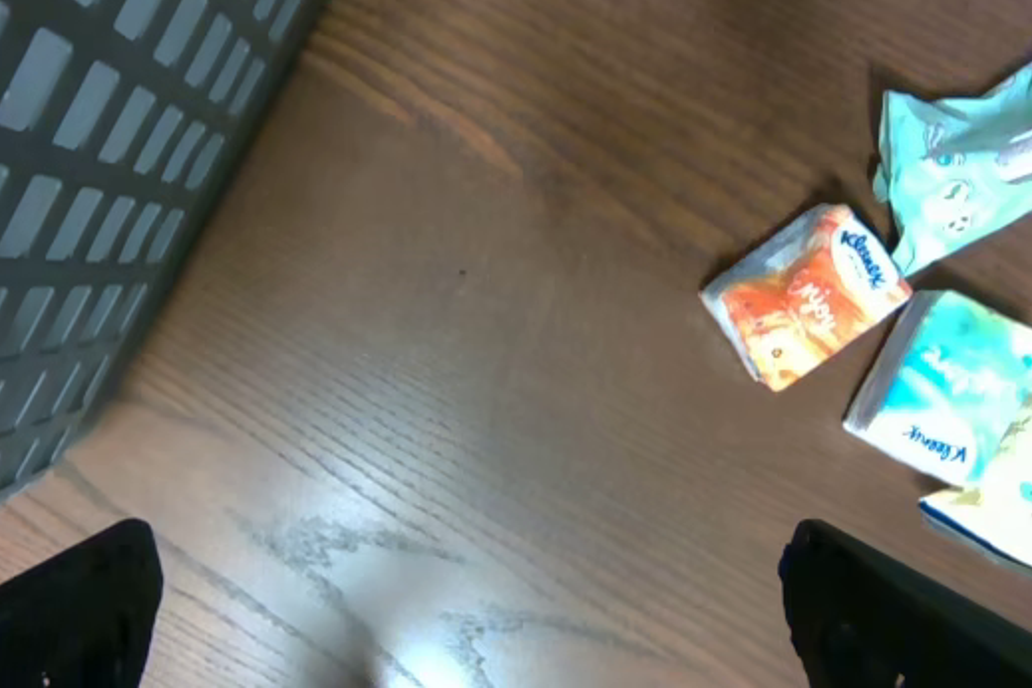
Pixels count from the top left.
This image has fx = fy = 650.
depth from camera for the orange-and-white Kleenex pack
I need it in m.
Approximately 0.274 m.

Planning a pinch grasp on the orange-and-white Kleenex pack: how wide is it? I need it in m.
Something like 0.075 m.

